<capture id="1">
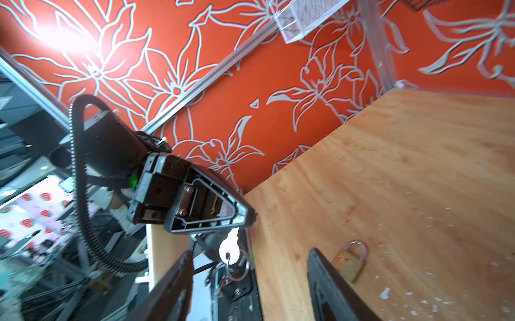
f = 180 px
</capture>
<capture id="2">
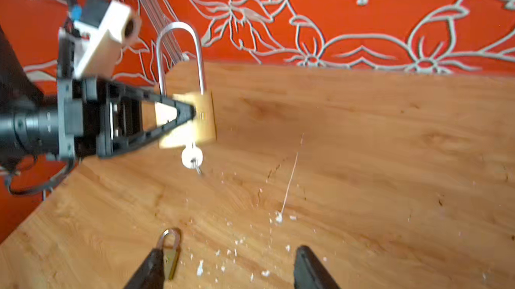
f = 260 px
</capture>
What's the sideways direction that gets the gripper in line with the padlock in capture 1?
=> right
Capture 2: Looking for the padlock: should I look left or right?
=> left
